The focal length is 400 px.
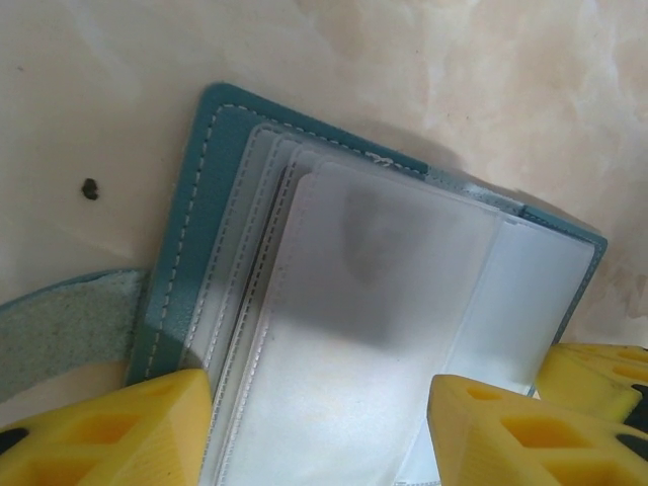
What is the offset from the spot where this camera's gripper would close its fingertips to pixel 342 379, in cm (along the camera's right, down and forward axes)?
(0.6, 0.2, 1.5)

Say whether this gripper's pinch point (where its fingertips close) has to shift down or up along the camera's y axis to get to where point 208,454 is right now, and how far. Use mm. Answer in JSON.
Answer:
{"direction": "down", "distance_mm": 18}

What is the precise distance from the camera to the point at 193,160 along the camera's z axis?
8.0cm

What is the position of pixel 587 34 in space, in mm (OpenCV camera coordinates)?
(82, -64, 119)

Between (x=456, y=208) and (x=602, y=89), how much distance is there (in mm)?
72

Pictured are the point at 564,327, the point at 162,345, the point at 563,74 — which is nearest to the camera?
the point at 162,345

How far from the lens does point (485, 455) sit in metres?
0.065

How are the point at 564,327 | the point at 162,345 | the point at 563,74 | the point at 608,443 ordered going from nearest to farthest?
the point at 608,443 → the point at 162,345 → the point at 563,74 → the point at 564,327

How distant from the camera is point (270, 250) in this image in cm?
9.1

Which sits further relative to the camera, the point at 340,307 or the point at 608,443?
the point at 340,307

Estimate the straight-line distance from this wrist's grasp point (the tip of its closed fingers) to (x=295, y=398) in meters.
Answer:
0.014

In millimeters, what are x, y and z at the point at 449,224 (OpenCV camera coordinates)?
(36, -6, 110)

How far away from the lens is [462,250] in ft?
0.376

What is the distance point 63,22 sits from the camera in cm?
6.7

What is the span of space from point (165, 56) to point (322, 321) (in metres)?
0.068

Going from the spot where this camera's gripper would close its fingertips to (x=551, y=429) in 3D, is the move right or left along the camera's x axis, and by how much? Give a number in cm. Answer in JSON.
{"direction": "right", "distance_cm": 4.1}

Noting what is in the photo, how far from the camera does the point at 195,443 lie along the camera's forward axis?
3.33 inches

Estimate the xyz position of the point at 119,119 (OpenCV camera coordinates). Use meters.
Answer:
(-0.037, -0.024, 0.075)

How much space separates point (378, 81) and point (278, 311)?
60mm

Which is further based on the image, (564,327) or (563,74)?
(564,327)

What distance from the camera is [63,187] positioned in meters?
0.074

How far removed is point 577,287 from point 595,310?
0.113 feet

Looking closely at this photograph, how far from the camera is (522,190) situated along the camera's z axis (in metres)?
0.128

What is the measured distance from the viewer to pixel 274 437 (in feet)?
0.347

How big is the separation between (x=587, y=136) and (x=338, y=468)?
135 millimetres

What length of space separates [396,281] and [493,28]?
72 mm
